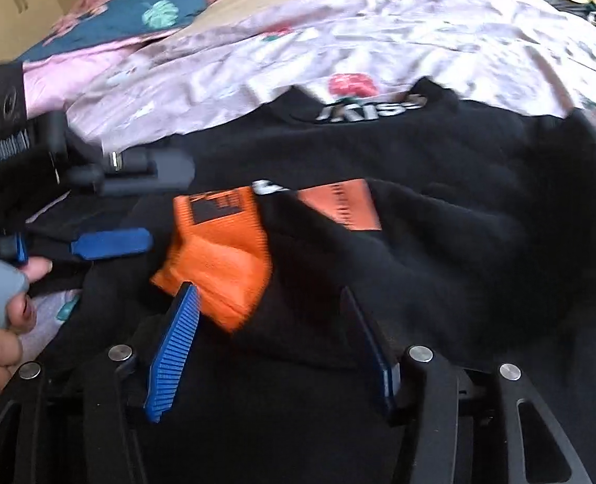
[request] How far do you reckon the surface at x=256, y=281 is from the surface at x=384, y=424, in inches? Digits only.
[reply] 4
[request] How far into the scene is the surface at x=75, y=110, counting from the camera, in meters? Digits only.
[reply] 0.48
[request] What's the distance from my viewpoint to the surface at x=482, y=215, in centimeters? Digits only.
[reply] 17
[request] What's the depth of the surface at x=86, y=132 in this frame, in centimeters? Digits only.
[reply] 40
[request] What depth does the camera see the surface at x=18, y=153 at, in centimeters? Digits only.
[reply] 8
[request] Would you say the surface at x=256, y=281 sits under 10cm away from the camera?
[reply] Nope.
